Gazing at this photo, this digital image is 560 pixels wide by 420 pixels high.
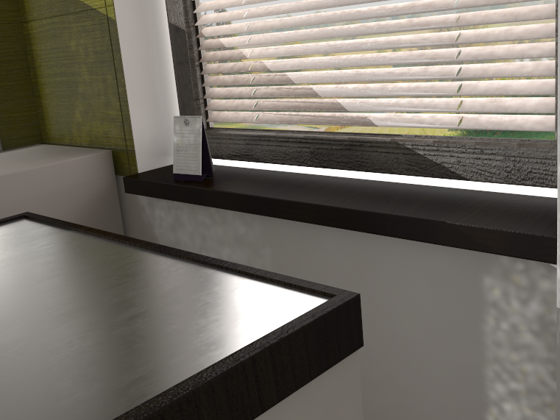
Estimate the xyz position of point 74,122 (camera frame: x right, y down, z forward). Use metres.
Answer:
(-0.67, -0.28, 2.09)

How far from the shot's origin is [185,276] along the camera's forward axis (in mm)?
704

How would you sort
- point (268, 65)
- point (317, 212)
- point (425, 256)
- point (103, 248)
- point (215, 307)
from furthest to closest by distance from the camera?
point (268, 65) > point (317, 212) > point (425, 256) > point (103, 248) > point (215, 307)

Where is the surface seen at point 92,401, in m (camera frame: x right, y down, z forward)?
(-0.14, 0.14, 0.47)

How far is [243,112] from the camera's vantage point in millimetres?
1853

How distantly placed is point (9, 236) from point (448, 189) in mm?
892

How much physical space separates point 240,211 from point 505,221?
637mm

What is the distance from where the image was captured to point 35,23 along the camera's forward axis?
211cm

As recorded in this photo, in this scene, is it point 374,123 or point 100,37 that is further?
point 100,37

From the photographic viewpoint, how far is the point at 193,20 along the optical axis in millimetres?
1872

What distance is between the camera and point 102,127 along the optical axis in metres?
1.98

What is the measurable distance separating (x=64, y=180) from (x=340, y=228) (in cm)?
90

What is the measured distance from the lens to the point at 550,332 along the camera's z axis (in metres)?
1.17

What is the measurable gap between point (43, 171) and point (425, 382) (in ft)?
3.77

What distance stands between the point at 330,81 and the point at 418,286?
21.7 inches

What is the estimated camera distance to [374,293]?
142cm

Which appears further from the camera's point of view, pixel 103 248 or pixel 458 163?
pixel 458 163

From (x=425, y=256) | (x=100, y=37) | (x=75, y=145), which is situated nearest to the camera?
(x=425, y=256)

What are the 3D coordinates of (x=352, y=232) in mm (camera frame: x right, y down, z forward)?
(157, 49, 1418)

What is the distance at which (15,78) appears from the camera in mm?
2173

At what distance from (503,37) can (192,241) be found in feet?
3.19

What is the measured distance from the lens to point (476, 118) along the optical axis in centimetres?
137

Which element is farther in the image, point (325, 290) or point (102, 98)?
point (102, 98)
